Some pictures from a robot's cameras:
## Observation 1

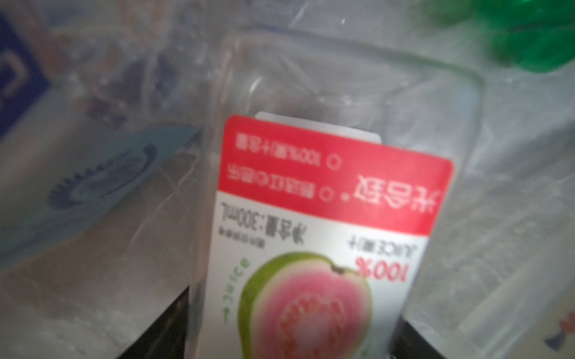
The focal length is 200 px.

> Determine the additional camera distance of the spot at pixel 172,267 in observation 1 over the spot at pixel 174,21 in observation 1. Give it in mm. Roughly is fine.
26 mm
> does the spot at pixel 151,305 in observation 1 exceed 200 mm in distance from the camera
no
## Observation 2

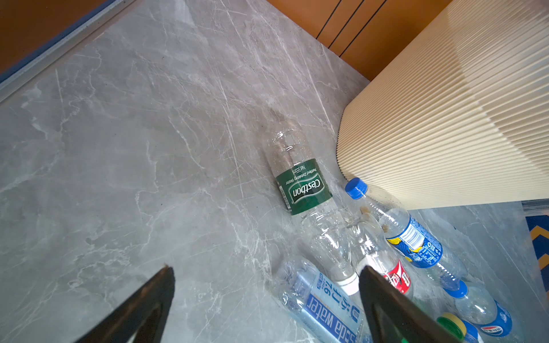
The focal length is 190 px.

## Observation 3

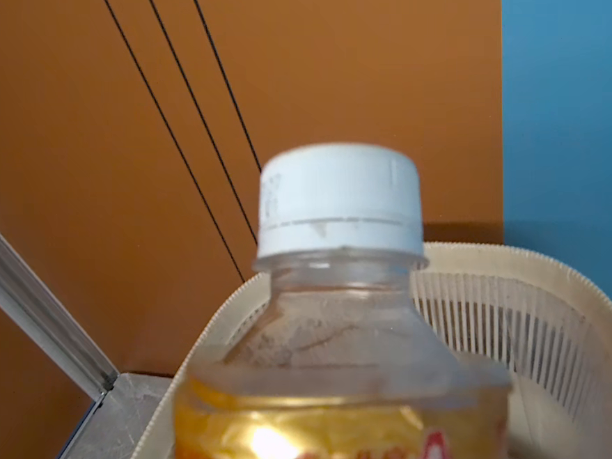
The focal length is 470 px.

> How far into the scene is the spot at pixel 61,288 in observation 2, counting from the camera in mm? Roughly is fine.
180 mm
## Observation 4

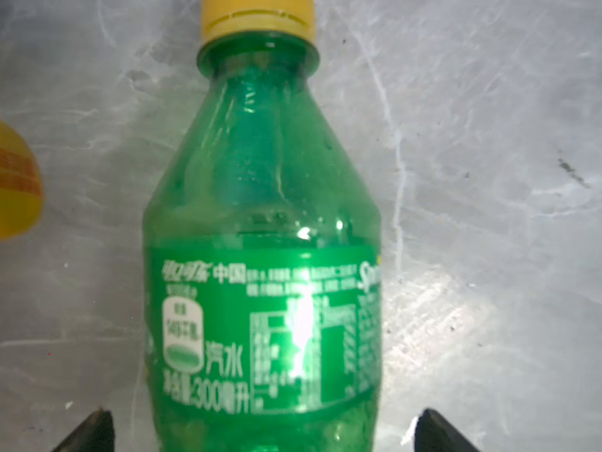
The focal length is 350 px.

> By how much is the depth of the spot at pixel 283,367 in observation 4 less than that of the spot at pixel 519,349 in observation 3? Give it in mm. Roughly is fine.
238 mm
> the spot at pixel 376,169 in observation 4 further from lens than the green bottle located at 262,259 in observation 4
yes
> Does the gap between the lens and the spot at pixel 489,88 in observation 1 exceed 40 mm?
yes
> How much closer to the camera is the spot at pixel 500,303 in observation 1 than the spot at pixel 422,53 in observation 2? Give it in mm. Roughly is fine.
168 mm
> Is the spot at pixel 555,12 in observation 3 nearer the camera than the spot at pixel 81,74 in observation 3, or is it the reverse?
the spot at pixel 555,12 in observation 3
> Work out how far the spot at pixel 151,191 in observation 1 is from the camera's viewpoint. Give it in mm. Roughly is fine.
101 mm
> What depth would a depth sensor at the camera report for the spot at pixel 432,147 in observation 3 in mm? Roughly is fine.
360 mm
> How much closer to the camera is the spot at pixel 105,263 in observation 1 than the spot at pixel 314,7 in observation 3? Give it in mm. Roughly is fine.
218 mm
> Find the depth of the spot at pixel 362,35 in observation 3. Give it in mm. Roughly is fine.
330 mm
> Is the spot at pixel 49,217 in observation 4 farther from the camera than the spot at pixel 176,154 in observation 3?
no
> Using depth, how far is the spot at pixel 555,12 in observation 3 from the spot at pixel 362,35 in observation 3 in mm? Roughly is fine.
119 mm
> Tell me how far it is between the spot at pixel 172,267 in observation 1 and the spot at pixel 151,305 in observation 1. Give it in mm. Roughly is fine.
29 mm
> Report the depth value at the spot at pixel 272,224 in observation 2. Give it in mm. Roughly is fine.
278 mm
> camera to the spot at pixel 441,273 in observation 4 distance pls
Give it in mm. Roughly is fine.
135 mm
